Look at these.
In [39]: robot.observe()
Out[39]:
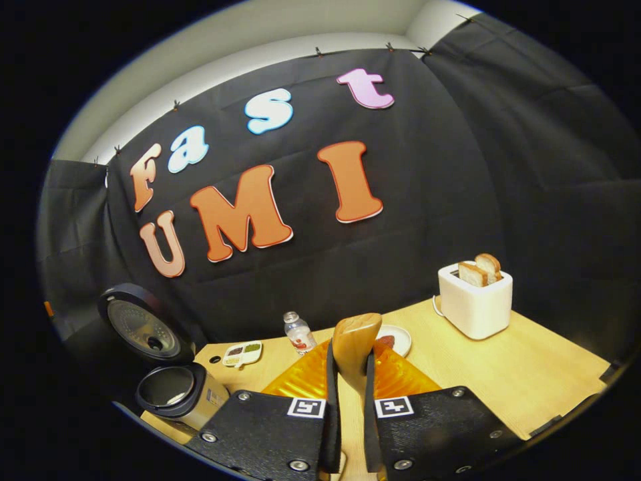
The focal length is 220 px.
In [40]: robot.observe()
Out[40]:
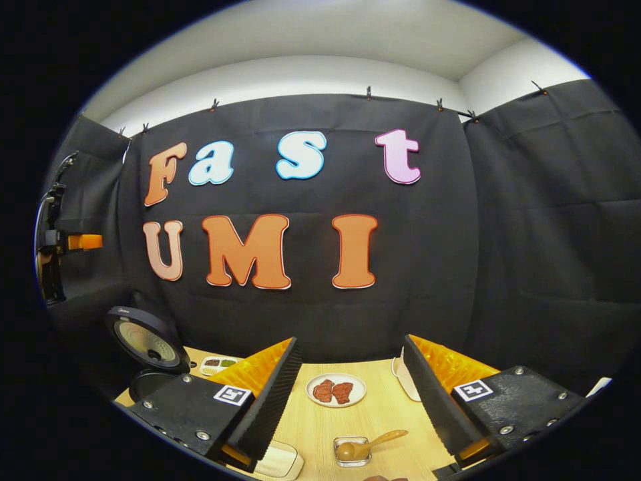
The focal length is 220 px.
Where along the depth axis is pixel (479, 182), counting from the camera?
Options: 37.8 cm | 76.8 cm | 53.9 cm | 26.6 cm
76.8 cm
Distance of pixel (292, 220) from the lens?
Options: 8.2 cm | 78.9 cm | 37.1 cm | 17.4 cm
78.9 cm
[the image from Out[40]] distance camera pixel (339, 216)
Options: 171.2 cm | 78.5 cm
78.5 cm
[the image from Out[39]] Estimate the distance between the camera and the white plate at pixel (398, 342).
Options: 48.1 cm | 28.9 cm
48.1 cm
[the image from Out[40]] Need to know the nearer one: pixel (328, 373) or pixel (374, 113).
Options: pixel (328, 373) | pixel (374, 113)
pixel (328, 373)
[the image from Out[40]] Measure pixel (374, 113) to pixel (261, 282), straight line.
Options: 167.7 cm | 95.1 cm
95.1 cm
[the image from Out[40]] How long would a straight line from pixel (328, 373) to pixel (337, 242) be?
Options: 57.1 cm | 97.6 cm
57.1 cm
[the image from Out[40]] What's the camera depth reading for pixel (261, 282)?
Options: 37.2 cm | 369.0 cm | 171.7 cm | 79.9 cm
79.9 cm
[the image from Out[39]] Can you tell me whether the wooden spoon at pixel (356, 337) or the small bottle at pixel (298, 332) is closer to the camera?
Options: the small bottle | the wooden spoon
the wooden spoon
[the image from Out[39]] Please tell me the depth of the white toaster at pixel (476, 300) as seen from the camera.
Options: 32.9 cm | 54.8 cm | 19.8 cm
32.9 cm
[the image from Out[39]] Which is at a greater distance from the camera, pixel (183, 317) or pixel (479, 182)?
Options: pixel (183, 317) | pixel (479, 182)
pixel (183, 317)
